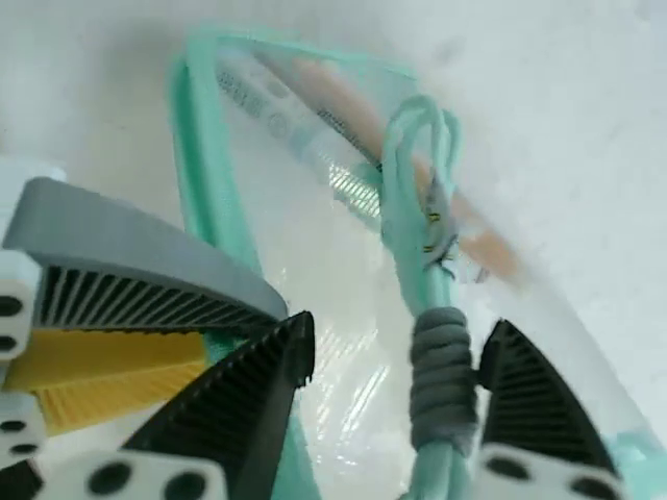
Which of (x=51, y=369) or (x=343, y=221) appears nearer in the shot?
(x=51, y=369)

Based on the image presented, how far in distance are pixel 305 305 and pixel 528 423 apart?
190 millimetres

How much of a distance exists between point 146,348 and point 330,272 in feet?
0.503

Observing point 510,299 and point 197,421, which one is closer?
point 197,421

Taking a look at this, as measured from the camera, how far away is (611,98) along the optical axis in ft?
0.934

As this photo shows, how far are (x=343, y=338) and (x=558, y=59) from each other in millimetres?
208

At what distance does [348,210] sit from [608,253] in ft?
0.546

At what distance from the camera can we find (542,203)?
287mm

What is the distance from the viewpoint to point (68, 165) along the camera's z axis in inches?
9.83

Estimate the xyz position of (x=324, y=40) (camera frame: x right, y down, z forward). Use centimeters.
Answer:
(-1.0, -11.6, 26.0)

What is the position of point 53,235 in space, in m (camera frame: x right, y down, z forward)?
(-0.057, -0.003, 0.092)

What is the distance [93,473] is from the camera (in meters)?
0.071

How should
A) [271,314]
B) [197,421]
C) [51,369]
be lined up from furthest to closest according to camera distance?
[271,314] > [51,369] > [197,421]

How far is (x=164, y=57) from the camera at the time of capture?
25.0 cm

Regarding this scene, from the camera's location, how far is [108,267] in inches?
3.85

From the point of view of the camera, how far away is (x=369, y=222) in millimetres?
273

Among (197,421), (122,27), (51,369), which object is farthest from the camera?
(122,27)

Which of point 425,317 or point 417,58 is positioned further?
point 417,58

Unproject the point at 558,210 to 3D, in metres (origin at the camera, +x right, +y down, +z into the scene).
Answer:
(0.131, -0.024, 0.288)

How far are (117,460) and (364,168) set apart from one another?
21.6 cm

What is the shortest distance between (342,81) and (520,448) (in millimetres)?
220

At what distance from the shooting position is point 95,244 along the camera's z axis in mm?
96

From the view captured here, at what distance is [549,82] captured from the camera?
27.9 centimetres
